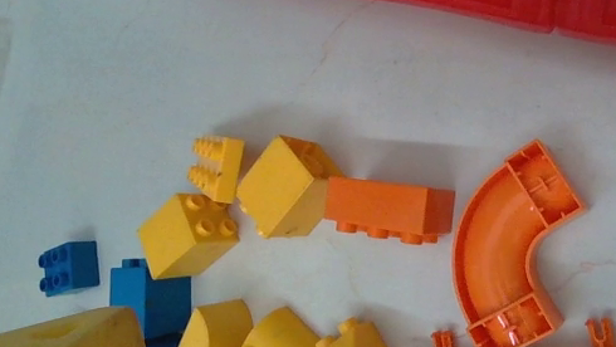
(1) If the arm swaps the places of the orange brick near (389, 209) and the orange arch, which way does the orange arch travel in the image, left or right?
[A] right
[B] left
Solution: [B] left
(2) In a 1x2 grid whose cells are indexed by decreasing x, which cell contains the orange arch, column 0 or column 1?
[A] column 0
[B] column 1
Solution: [A] column 0
